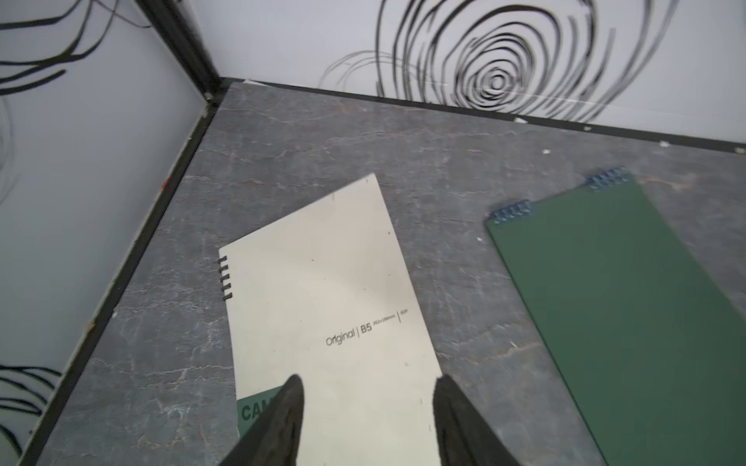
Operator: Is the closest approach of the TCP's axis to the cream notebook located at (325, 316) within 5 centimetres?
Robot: no
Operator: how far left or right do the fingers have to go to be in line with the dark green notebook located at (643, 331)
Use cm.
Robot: right 26.3 centimetres
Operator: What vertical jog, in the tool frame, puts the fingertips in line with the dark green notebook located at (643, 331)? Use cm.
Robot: down 10.2 centimetres
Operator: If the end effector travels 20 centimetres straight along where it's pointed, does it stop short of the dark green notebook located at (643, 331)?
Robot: no
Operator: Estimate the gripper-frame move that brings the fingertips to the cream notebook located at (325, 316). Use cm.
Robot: left 4.6 centimetres, then down 10.0 centimetres, then forward 13.9 centimetres
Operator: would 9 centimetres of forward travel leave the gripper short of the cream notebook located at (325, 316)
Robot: yes
